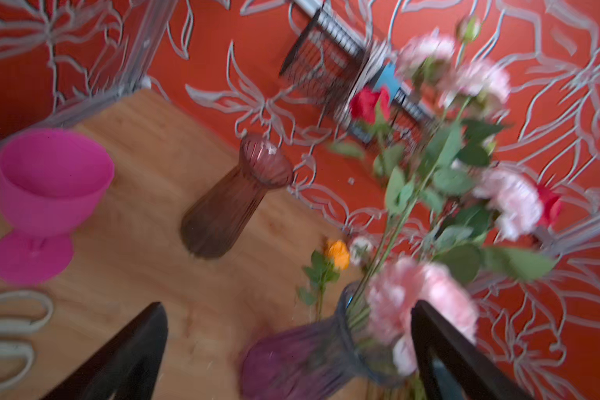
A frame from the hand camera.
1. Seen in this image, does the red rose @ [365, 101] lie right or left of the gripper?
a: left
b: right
b
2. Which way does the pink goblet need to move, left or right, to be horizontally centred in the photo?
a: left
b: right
b
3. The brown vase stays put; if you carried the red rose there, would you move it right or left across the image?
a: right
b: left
b
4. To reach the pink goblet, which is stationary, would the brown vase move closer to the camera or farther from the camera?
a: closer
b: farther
a
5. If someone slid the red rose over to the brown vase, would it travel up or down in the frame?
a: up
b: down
b
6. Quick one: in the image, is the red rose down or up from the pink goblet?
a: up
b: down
a
